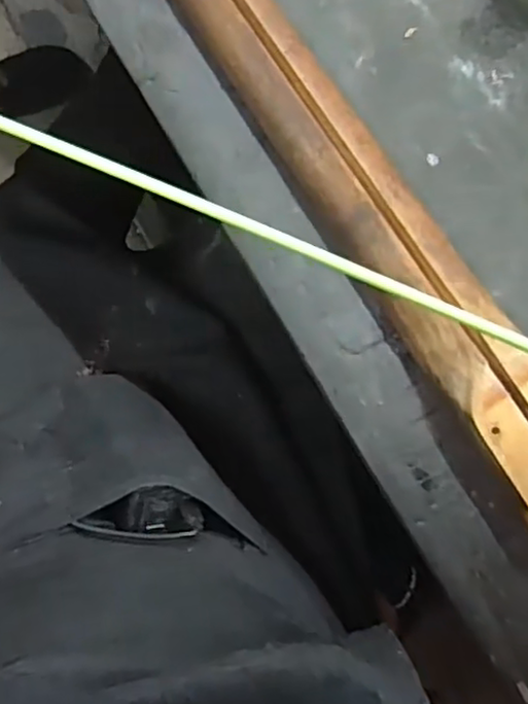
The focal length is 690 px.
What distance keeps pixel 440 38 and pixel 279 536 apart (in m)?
0.338

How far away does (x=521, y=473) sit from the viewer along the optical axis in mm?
377

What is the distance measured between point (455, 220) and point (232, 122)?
13.8 cm

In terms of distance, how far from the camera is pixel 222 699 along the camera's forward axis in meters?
0.296

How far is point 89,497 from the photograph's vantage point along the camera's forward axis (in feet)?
1.396

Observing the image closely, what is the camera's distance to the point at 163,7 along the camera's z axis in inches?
14.60

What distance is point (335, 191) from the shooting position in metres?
0.370

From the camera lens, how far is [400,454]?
39.6 cm

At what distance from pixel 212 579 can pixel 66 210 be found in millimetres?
366

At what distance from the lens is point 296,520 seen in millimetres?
505

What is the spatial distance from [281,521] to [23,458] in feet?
0.600

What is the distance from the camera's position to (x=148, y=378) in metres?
0.519

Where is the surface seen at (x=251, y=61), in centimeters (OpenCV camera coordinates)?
(-0.8, -16.1, 36.1)

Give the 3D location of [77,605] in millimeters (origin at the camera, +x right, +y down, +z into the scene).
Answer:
(-97, 126, 360)

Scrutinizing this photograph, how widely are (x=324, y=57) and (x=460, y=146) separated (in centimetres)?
9.4

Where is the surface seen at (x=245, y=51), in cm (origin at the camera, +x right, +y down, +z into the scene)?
(-1.1, -16.6, 36.0)

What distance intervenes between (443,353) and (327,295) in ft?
0.217

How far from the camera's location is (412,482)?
0.398 metres
